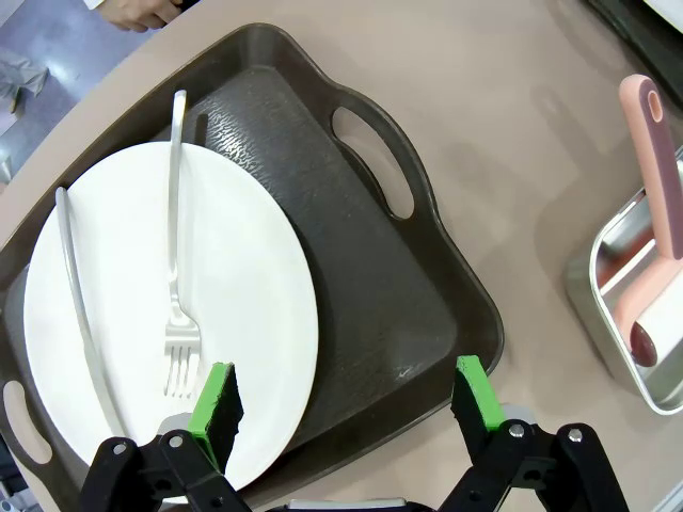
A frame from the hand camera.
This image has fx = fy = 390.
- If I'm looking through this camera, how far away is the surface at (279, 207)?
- Maybe 25 centimeters.
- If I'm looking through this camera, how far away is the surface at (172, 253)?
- Maybe 24 centimeters.
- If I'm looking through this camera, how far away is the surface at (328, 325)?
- Maybe 24 centimeters.
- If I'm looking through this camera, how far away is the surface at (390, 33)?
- Maybe 26 centimeters.
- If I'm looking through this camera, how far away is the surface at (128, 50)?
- Maybe 126 centimeters.
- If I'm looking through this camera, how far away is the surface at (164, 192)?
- Maybe 25 centimeters.
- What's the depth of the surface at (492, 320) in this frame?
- About 20 centimeters from the camera.
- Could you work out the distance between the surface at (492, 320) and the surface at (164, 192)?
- approx 23 centimeters
